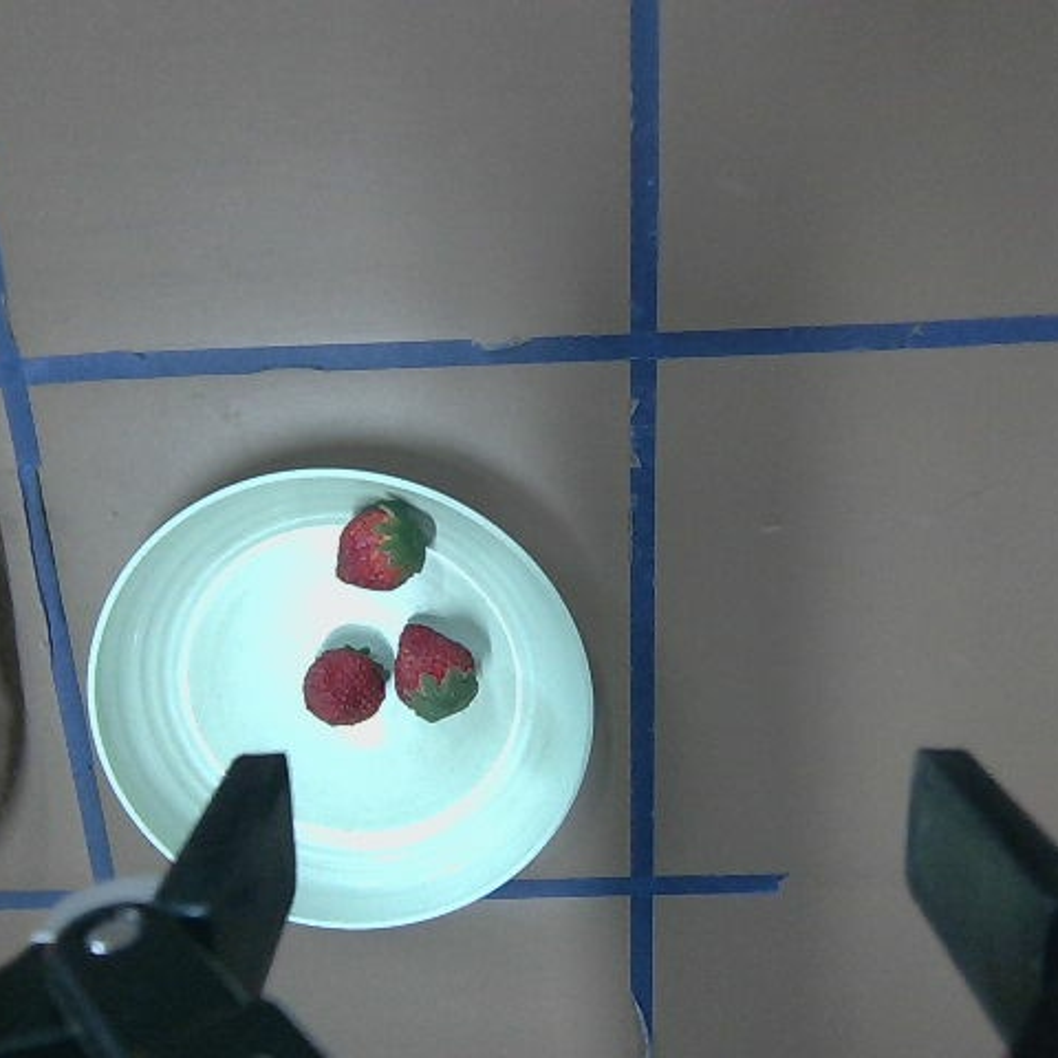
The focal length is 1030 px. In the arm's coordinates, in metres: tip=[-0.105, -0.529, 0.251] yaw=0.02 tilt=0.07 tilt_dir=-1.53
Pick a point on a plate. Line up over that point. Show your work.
Plate: pixel (415, 814)
Spot straight below the gripper: (567, 452)
Gap right in the picture ≈ -0.065 m
Gap up in the picture ≈ -0.154 m
Picture right, in the arm's axes = (cos(yaw), sin(yaw)) = (cos(0.02), sin(0.02)) = (1.000, 0.020)
Picture up, in the arm's axes = (-sin(yaw), cos(yaw)) = (-0.020, 1.000)
Move = gap right × picture right + gap up × picture up = -0.065 × (1.000, 0.020) + (-0.154) × (-0.020, 1.000) = (-0.062, -0.155) m
New position = tip + move = (-0.105, -0.529) + (-0.062, -0.155) = (-0.167, -0.684) m
Length of the move = √((-0.062)² + (-0.155)²) = 0.167 m
Lined up to begin with (within 0.02 m)? 0.167 ≥ 0.02, so no
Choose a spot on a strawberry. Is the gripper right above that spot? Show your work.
Strawberry: pixel (435, 671)
Spot straight below the gripper: (567, 452)
Gap right in the picture ≈ -0.051 m
Gap up in the picture ≈ -0.075 m
Picture right, in the arm's axes = (cos(yaw), sin(yaw)) = (cos(0.02), sin(0.02)) = (1.000, 0.020)
Picture up, in the arm's axes = (-sin(yaw), cos(yaw)) = (-0.020, 1.000)
Move = gap right × picture right + gap up × picture up = -0.051 × (1.000, 0.020) + (-0.075) × (-0.020, 1.000) = (-0.049, -0.076) m
New position = tip + move = (-0.105, -0.529) + (-0.049, -0.076) = (-0.154, -0.605) m
Length of the move = √((-0.049)² + (-0.076)²) = 0.090 m
Lined up (within 0.02 m)? 0.090 ≥ 0.02, so no
